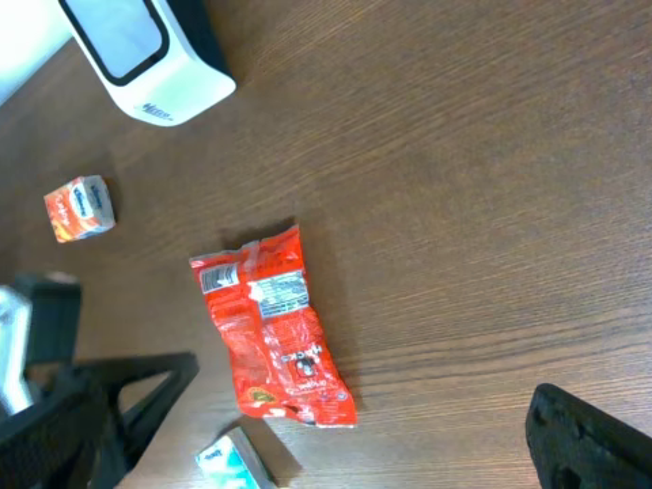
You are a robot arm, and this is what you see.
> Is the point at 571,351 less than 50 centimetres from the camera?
Yes.
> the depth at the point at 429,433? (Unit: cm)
34.5 centimetres.
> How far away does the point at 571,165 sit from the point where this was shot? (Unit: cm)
27.6 centimetres.
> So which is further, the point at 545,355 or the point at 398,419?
The point at 398,419.
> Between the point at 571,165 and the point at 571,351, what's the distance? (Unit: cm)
12.1 centimetres.
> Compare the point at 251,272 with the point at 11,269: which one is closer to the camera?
The point at 251,272.
